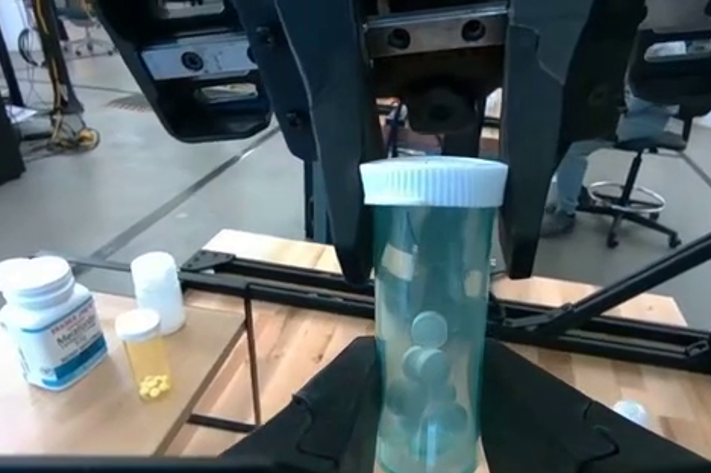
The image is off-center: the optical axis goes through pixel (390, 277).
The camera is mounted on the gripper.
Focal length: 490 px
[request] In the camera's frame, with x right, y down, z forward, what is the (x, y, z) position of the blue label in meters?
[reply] (-0.226, 0.027, 0.321)
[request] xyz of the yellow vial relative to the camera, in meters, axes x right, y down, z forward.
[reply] (-0.166, 0.050, 0.326)
